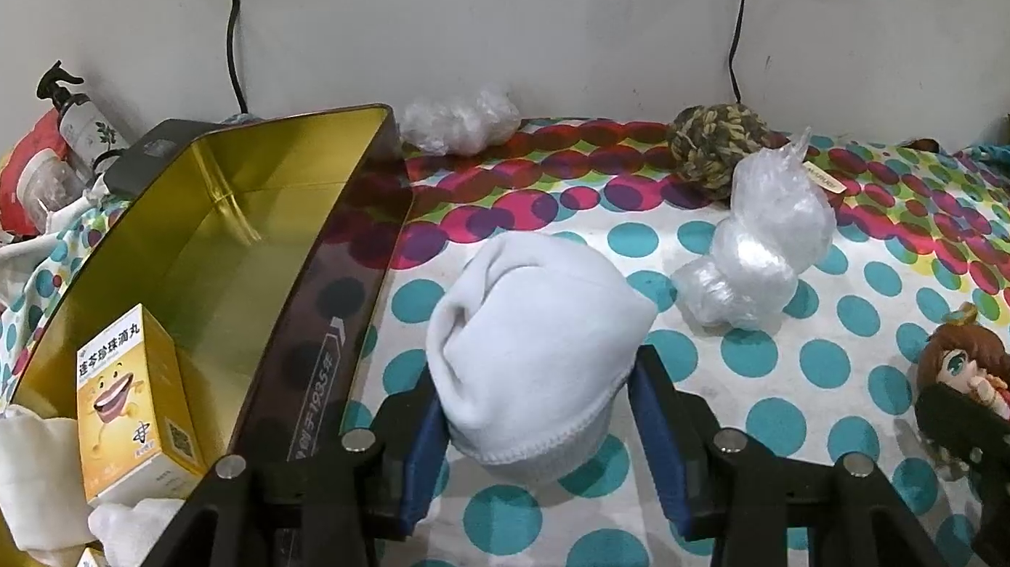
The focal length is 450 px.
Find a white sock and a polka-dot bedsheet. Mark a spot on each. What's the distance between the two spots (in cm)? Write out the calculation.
White sock: pixel (537, 351), depth ≈ 9.7 cm
Polka-dot bedsheet: pixel (878, 286), depth ≈ 17.8 cm
Offset across the image ≈ 17.1 cm
Depth offset = 17.8 - 9.7 = 8.1 cm
Straight-line distance = sqrt(offset across the image^2 + depth offset^2) = sqrt(17.1^2 + 8.1^2) = 18.9 cm
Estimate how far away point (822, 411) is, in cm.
13.7
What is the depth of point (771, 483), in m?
0.063
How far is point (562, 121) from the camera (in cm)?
30.6
